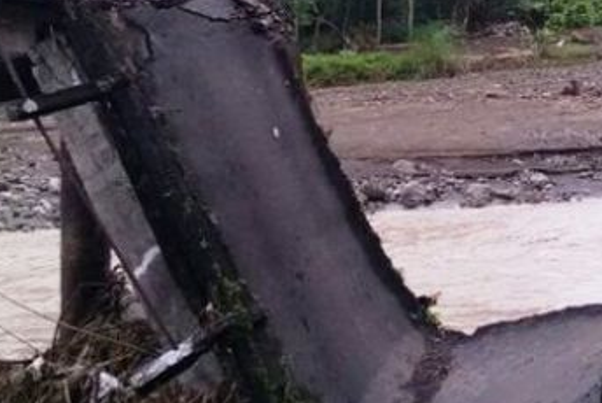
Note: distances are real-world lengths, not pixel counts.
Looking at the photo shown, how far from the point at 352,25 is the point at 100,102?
2438 centimetres

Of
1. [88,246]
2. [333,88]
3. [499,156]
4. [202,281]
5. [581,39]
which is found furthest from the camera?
[581,39]

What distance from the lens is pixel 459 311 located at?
11.4m

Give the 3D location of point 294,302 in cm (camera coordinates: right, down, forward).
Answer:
(-3, 43, 590)

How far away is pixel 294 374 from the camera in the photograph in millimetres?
5599

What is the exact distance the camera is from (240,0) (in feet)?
21.6

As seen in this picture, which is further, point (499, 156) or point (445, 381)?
point (499, 156)

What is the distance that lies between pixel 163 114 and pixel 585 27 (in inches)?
1097

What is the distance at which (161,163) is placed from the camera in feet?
17.9

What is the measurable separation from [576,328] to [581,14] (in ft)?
90.0

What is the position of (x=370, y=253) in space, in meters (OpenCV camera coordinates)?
(0.34, 0.25, 6.63)

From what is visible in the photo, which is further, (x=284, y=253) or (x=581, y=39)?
(x=581, y=39)

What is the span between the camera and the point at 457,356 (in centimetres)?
635

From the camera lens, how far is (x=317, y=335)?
19.4 ft

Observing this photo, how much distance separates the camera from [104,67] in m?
5.62

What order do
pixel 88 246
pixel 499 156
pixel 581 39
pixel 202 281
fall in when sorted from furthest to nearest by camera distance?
pixel 581 39 > pixel 499 156 > pixel 88 246 > pixel 202 281

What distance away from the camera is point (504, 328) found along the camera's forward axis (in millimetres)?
6439

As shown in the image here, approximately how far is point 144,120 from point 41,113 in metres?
0.44

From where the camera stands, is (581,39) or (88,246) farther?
(581,39)

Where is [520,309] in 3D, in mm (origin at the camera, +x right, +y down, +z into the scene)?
(1847, 906, 11421)

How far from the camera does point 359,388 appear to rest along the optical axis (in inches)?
234

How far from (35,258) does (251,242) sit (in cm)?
807

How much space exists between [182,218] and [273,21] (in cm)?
166
